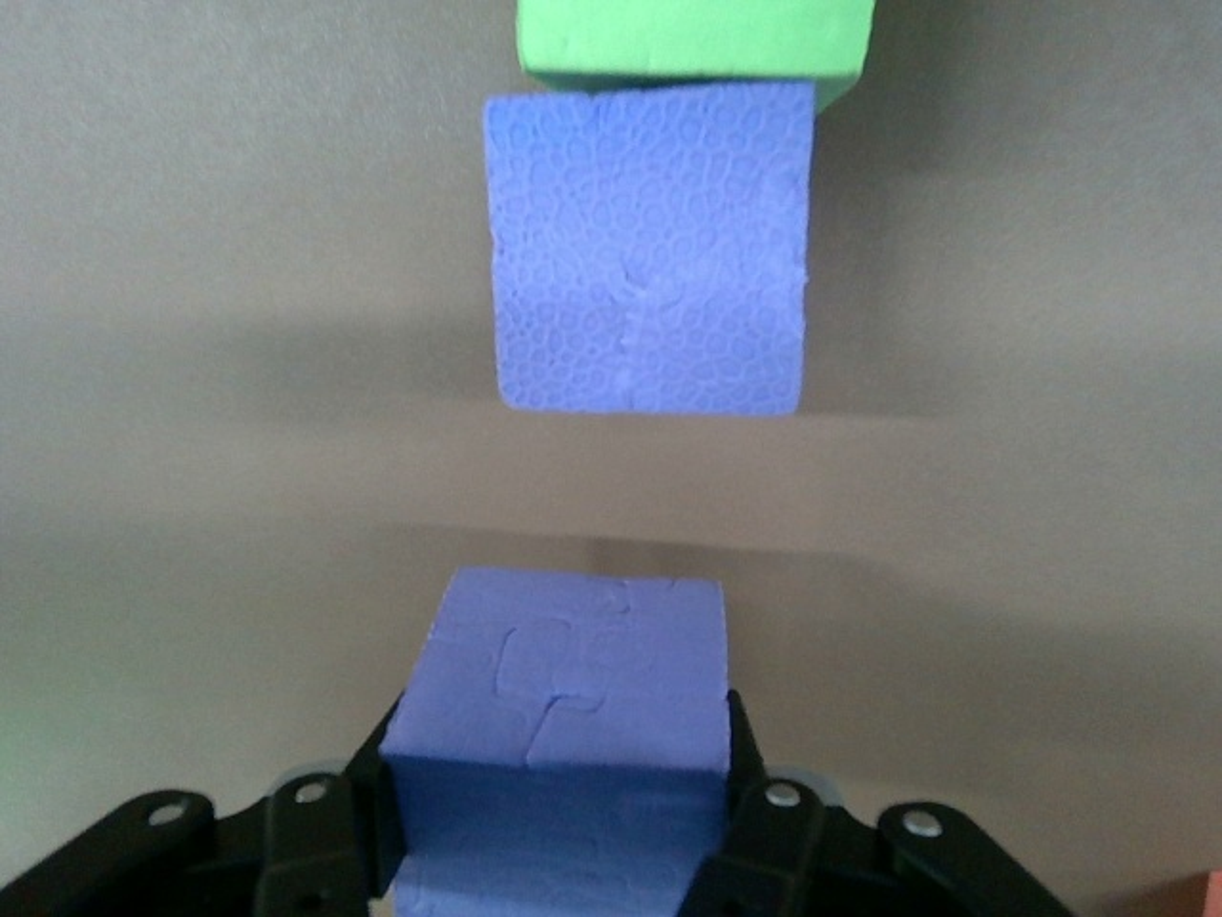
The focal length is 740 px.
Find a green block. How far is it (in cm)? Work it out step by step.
Position in the image: (697, 39)
Edge pixels: (518, 56), (865, 56)
Apparent size = 865 − 518 = 347 px
Real size ≈ 5.9 cm
Depth = focal length × real size ÷ apparent size = 740 × 5.9 ÷ 347 = 12.6 cm
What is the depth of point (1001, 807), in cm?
23.0
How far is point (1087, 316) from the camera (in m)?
0.18
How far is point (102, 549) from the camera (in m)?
0.25
